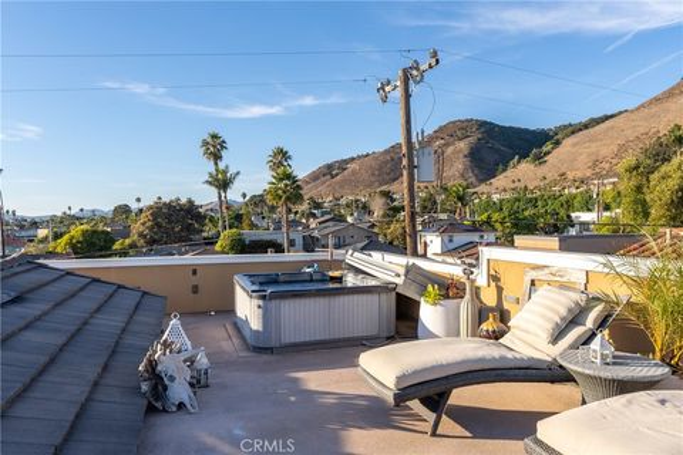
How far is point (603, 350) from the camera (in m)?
3.91
